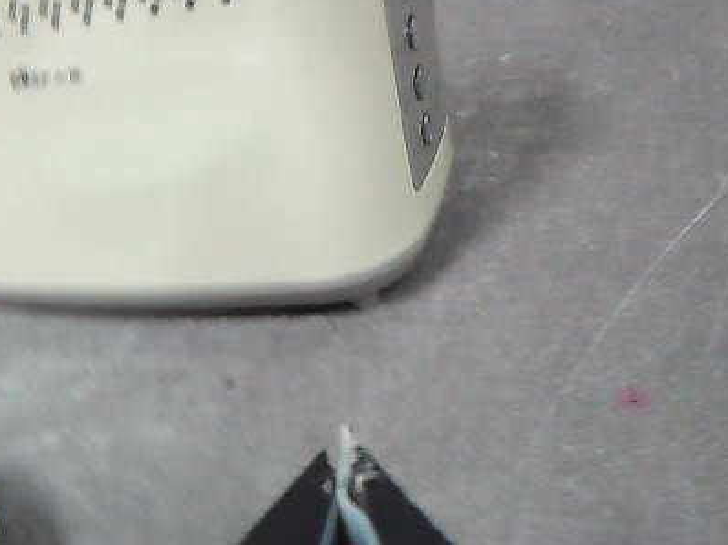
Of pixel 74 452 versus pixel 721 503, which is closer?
pixel 721 503

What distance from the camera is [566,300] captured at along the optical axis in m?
0.35

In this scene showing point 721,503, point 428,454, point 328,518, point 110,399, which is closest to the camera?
point 328,518

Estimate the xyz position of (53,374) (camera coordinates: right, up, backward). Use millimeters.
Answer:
(-139, -45, -365)

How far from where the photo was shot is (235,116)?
30.9cm

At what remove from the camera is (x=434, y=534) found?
0.10 m

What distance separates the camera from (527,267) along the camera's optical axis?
1.213 ft

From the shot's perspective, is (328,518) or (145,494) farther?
(145,494)

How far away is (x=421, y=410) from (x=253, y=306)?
0.11 meters

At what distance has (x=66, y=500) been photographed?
29.8cm

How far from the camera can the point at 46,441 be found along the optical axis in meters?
0.33

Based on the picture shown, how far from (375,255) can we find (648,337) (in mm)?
112

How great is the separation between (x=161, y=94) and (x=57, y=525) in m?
0.16

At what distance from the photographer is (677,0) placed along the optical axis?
60.4cm

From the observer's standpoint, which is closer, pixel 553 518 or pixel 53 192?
pixel 553 518

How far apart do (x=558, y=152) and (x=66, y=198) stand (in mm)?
255

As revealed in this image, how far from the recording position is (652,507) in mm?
254

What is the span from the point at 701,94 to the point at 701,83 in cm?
1.5

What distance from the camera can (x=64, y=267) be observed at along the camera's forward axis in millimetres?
374

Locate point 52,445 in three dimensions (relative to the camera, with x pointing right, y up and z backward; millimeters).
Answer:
(-125, -69, -325)

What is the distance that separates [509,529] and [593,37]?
1.369 ft

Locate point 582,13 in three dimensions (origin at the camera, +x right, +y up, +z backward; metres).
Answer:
(0.159, 0.189, -0.619)

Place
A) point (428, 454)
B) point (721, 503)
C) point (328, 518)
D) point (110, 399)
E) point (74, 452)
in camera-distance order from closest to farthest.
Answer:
point (328, 518)
point (721, 503)
point (428, 454)
point (74, 452)
point (110, 399)
